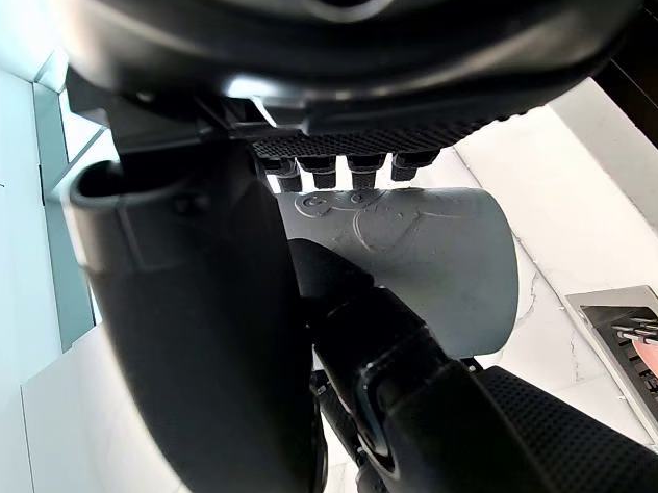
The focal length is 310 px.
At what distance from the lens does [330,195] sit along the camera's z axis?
0.117 metres

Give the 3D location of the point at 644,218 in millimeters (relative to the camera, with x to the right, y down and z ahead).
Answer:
(259, -23, 249)

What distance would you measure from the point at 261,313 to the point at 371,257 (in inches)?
2.00

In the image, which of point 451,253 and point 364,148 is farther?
point 451,253

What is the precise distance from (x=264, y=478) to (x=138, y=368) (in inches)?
1.37

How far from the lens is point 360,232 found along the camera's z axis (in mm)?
106

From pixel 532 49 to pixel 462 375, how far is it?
0.187 feet

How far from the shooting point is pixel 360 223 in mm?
108

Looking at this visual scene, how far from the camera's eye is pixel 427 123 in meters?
0.062

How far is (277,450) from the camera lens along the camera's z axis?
6.3 cm

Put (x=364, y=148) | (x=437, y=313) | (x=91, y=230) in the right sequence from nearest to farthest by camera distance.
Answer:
(x=91, y=230), (x=364, y=148), (x=437, y=313)

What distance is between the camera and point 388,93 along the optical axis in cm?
5.1

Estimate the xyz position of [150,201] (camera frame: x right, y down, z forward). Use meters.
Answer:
(-0.025, -0.006, 0.044)

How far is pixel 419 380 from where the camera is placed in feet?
0.200

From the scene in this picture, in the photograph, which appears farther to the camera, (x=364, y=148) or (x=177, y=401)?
(x=364, y=148)

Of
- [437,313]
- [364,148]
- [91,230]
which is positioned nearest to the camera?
[91,230]

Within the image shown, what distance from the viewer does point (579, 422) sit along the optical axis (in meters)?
0.054

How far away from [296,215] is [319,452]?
71 millimetres

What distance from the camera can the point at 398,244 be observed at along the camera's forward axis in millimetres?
103

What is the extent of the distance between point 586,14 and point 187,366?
80 mm

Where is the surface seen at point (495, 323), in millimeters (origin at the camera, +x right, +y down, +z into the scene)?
(58, 27, 108)

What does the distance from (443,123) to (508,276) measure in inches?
2.79

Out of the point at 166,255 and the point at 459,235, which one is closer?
the point at 166,255
